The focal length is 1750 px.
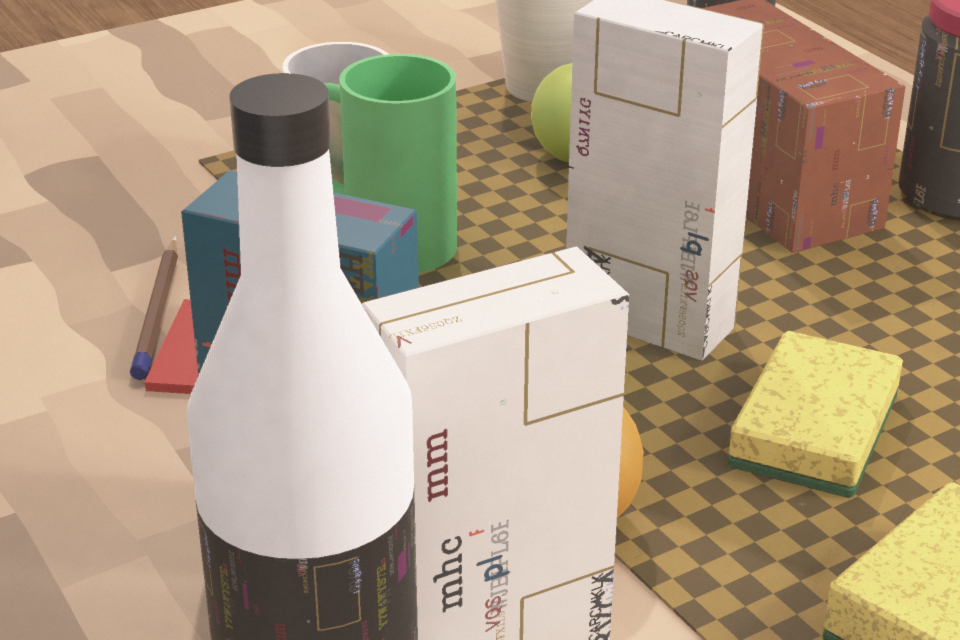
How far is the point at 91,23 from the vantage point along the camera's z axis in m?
3.62

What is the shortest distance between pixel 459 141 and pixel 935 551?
0.50 meters

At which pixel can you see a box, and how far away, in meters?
[664,161], 0.893 meters

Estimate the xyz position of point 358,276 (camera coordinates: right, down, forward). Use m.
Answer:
(-0.049, -0.018, 0.707)

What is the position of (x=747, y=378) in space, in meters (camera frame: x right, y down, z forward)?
(0.142, 0.031, 0.927)

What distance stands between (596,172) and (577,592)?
0.907 ft

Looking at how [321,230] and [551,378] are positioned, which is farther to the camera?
[551,378]

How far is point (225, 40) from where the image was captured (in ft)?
4.27

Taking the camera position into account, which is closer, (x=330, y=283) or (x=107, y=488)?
(x=330, y=283)

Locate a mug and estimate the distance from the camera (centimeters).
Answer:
(403, 143), 96.9 centimeters

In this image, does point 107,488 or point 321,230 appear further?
point 107,488

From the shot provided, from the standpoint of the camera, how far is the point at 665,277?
0.93m

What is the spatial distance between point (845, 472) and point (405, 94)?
0.35 meters

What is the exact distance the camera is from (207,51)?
1.28m

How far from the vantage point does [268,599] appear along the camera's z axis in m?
0.59

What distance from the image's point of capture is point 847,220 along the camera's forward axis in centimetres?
104.3

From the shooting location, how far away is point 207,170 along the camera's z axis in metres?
1.13

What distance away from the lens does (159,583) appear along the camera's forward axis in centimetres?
79.2

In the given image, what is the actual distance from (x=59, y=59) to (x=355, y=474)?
2.598 feet
